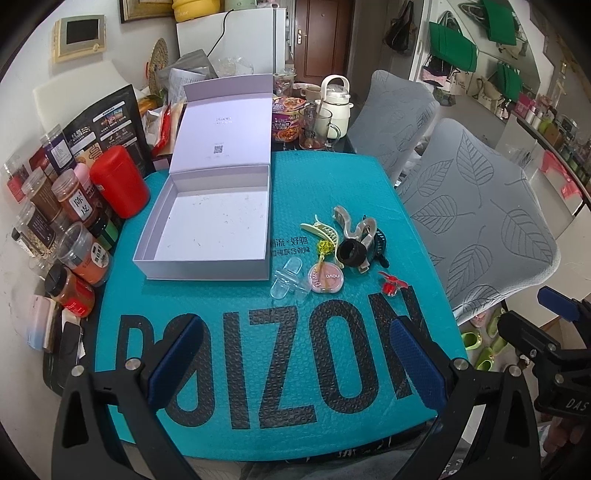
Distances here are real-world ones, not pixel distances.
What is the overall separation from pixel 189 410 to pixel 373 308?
0.309 m

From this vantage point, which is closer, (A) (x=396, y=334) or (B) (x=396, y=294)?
(A) (x=396, y=334)

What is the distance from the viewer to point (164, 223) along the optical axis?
1.307ft

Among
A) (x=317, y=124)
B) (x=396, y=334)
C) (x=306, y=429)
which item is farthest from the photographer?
(x=317, y=124)

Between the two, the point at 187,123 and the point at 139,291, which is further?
the point at 187,123

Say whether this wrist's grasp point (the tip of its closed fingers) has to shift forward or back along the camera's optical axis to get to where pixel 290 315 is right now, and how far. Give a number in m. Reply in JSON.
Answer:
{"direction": "forward", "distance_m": 0.187}

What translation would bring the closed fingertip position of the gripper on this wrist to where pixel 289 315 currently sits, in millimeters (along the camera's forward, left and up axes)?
(187, 7, -60)

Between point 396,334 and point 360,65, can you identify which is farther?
point 360,65

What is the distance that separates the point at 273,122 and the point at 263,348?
1.757ft

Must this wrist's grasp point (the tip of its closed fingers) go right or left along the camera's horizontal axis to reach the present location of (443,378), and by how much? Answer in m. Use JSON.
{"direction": "right", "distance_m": 0.052}

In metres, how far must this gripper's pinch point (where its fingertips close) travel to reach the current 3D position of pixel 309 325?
0.195

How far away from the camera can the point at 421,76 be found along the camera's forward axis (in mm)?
1186

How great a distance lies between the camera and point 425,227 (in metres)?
0.490

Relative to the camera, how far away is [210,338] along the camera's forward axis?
293mm

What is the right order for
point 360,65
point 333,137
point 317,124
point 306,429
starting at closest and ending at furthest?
point 306,429
point 317,124
point 333,137
point 360,65

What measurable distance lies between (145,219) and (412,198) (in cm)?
65.2

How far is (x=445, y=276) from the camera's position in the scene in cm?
42.6

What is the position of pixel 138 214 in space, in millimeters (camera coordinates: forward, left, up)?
(426, 356, 82)

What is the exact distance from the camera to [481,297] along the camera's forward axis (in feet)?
1.120

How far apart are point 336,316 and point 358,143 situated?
80.3 centimetres

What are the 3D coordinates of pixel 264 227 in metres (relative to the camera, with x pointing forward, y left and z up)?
(0.405, 0.054, 0.041)

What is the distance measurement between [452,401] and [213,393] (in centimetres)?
29.3

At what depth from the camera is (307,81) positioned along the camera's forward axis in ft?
10.120

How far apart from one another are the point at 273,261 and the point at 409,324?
28.8 cm

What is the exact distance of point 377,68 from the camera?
2.058 meters

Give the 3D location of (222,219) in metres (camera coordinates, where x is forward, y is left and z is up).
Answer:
(0.413, 0.135, 0.057)

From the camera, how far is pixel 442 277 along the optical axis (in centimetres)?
43.4
